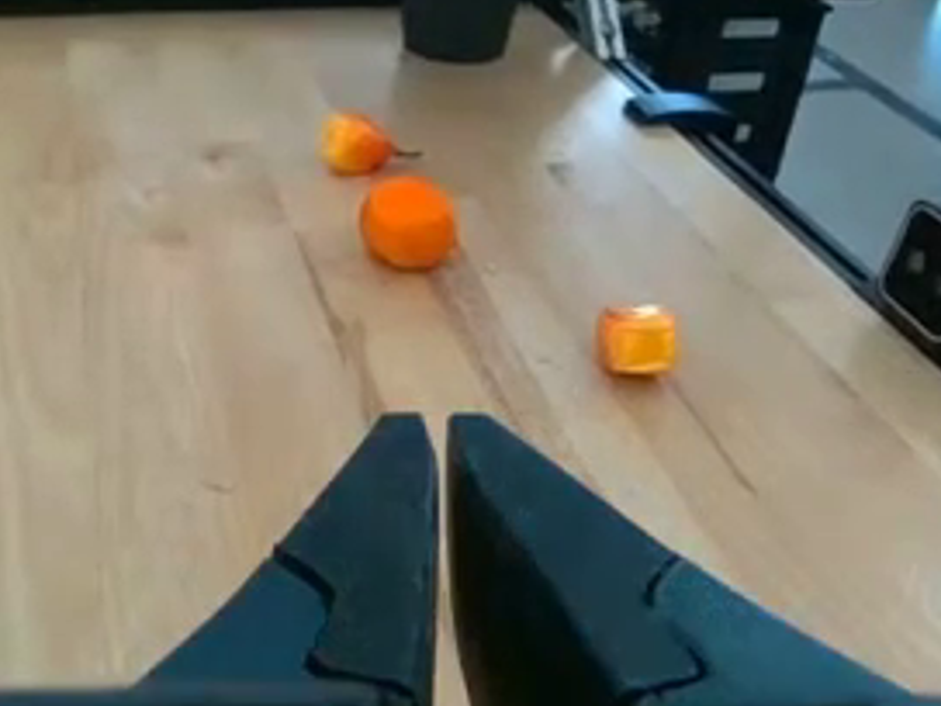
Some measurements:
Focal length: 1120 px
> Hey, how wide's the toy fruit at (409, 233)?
1.5 in
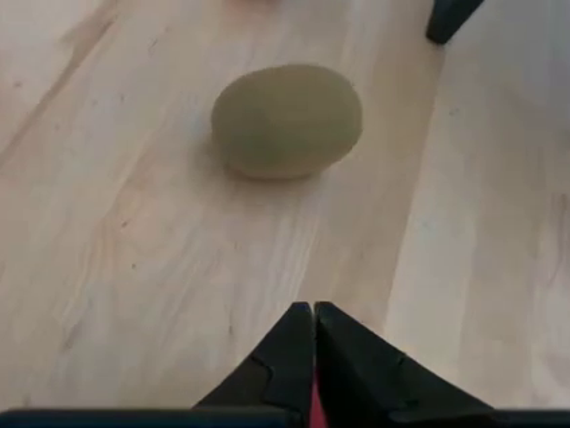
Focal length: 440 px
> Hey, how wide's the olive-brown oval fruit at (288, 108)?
2.0 in
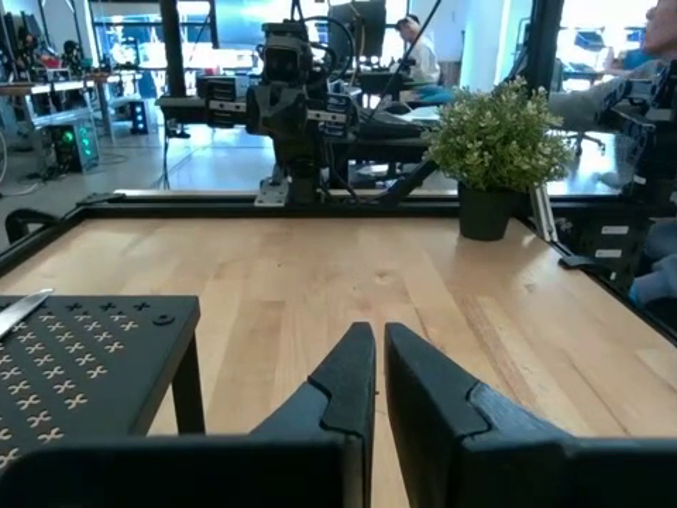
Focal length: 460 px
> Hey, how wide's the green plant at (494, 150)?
6.0 in
